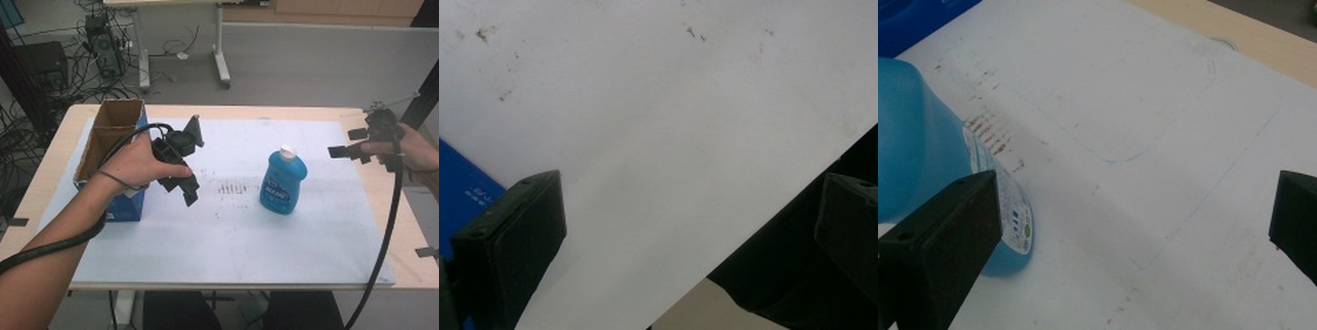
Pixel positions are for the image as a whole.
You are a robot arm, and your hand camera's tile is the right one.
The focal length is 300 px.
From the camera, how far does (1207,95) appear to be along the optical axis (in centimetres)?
31.4

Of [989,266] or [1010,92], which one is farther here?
[1010,92]

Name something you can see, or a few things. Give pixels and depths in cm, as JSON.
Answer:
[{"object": "bottle", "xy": [892, 150], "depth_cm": 12.8}]

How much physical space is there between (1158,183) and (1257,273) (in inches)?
4.15

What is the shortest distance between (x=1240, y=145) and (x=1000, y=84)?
282 millimetres

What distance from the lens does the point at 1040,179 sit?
29.4 centimetres

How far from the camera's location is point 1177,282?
0.229 meters

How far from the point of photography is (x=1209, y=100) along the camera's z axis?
311 mm

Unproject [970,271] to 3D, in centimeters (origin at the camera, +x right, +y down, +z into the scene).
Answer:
(-3.2, 2.7, 7.5)

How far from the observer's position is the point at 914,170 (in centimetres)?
13.3

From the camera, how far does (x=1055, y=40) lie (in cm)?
39.6

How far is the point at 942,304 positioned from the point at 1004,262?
170 millimetres

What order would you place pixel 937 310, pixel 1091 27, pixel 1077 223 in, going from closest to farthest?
pixel 937 310, pixel 1077 223, pixel 1091 27

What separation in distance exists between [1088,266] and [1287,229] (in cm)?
18.3

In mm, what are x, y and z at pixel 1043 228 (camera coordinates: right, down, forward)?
(-48, 57, 268)

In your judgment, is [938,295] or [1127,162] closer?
[938,295]

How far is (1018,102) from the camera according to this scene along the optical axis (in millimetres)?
350

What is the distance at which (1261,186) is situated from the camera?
256mm
